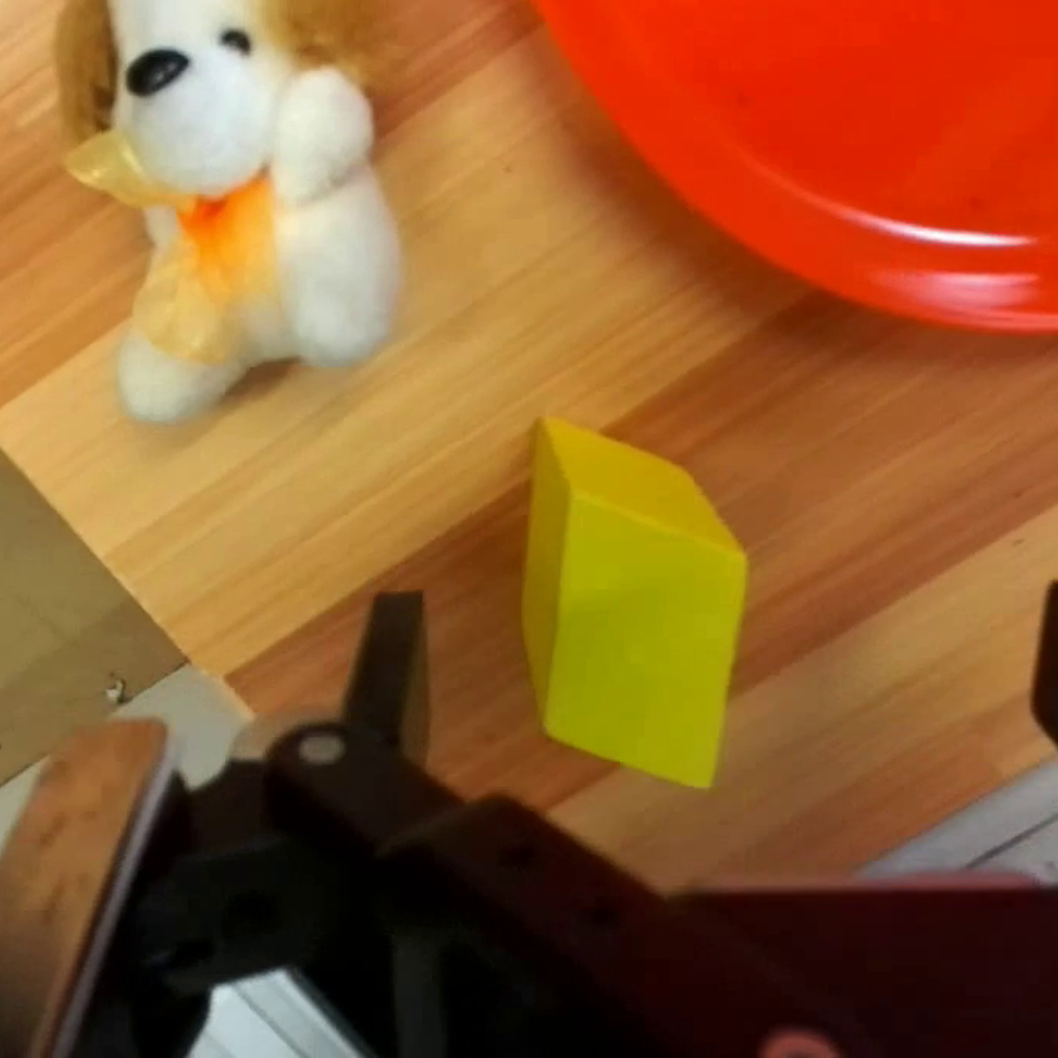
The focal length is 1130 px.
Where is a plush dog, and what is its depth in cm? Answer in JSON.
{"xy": [219, 37], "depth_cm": 13.9}
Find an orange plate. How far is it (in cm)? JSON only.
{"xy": [1057, 138], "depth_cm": 17.5}
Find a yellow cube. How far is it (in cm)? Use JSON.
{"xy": [631, 546], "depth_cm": 15.2}
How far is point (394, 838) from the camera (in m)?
0.095
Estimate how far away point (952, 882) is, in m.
0.098
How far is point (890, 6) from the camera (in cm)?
16.8
